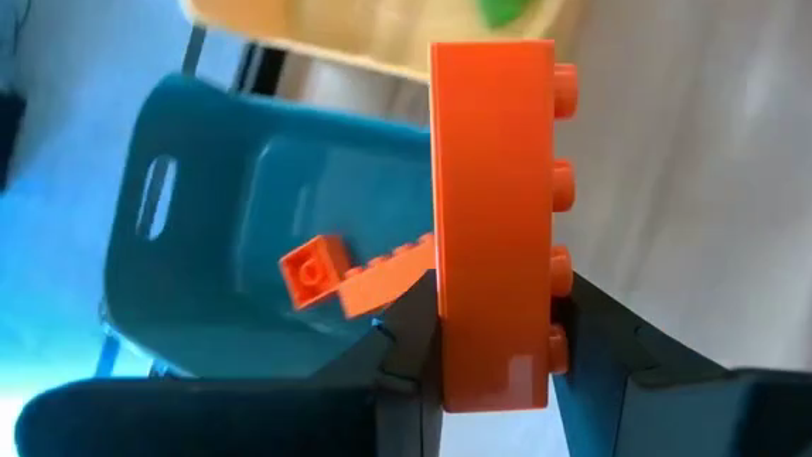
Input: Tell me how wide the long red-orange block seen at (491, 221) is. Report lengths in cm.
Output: 2.1 centimeters
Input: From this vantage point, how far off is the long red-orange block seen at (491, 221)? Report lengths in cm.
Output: 8.1 centimeters
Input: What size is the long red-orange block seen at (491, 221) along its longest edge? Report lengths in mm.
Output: 66 millimeters
